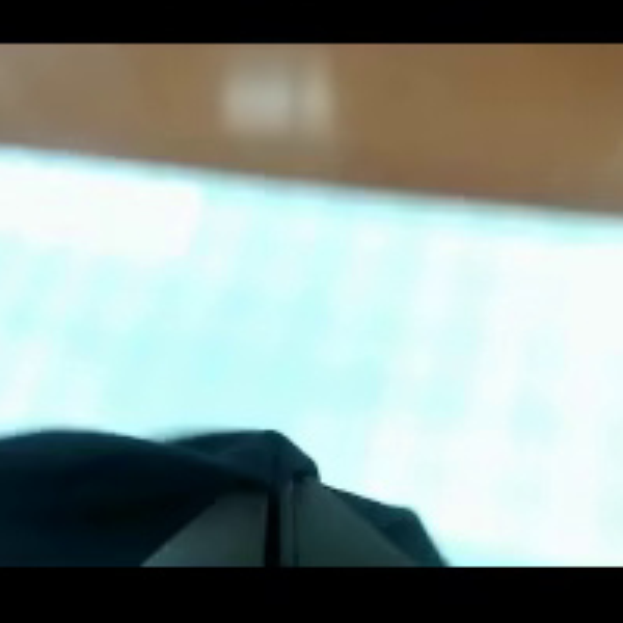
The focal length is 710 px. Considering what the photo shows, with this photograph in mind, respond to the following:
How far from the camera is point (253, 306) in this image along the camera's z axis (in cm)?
72.8

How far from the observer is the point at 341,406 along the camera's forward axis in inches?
26.07

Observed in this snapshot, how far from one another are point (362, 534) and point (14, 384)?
65.2cm

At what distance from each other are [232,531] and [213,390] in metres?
0.549

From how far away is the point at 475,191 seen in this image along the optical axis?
29.98 inches

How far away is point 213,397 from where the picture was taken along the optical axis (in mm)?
682

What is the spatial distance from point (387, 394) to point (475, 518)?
0.440ft

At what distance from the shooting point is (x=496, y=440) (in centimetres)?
62.9

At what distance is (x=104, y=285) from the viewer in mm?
762

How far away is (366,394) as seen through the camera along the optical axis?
0.666m

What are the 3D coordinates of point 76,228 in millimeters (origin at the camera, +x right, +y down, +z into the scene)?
(-268, -94, 805)

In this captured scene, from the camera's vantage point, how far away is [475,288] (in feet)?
2.332

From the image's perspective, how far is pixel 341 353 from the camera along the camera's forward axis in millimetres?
690

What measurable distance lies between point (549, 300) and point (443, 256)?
0.109 metres

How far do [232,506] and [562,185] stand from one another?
652mm

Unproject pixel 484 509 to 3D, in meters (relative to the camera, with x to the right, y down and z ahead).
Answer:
(0.144, 0.166, 0.600)

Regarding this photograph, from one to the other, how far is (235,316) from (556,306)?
1.016ft

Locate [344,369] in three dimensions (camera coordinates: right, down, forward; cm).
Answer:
(3.1, 5.5, 68.2)
